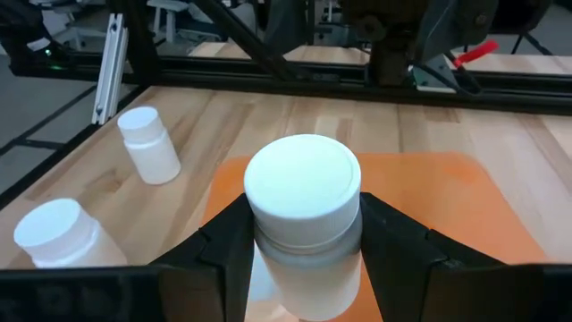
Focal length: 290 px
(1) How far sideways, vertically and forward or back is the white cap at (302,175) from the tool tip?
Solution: 0.4cm left, 1.4cm up, 0.1cm back
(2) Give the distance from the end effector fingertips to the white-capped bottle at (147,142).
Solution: About 20.6cm
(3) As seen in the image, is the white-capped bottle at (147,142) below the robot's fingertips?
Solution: No
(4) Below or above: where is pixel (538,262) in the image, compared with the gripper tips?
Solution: Below
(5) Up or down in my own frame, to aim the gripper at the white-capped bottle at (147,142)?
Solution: Down
